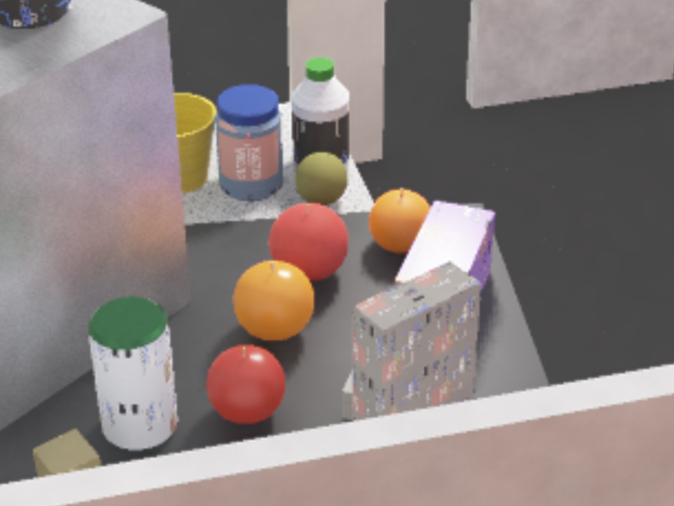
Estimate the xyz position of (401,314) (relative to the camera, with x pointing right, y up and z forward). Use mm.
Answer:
(48, -47, 1027)

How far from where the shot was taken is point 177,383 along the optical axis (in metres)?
1.22

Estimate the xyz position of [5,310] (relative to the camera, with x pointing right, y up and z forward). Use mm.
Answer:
(-278, -49, 1110)

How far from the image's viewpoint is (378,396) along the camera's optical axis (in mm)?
1056

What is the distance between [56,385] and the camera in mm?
1200

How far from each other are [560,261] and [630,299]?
6.17 inches

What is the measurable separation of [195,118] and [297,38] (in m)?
1.17

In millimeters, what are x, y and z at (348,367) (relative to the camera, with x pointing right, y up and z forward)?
(10, -105, 1232)

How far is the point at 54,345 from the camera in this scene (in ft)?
3.86

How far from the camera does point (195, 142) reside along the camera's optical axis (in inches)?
55.54

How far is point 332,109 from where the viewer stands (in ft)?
4.66

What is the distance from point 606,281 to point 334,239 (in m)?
1.31

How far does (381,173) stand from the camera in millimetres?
2796

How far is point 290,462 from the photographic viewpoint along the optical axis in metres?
0.65

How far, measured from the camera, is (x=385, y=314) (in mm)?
1027
